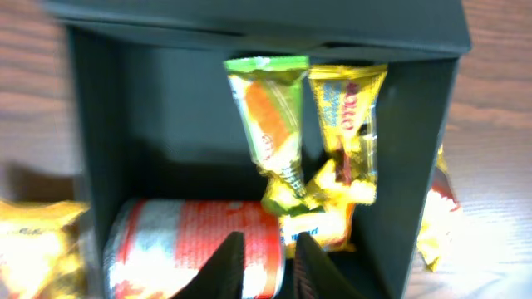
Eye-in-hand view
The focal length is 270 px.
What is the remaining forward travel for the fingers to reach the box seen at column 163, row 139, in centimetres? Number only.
11.7

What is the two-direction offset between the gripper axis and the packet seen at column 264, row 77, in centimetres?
left: 0.2, up: 3.5

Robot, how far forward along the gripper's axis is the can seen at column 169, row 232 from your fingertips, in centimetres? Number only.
5.4

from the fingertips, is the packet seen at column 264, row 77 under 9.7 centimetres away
no

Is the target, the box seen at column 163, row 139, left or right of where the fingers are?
left

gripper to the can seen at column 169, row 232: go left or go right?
left

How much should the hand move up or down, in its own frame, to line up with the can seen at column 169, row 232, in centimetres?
down: 4.6

